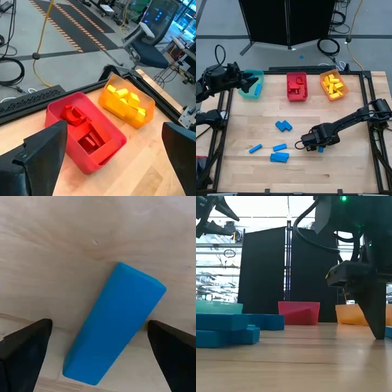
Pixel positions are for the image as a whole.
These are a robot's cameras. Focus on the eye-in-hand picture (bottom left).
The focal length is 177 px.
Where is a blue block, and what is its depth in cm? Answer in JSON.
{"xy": [115, 321], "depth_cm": 8.9}
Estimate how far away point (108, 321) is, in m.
0.090
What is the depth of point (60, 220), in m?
0.083
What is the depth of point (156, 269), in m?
0.093
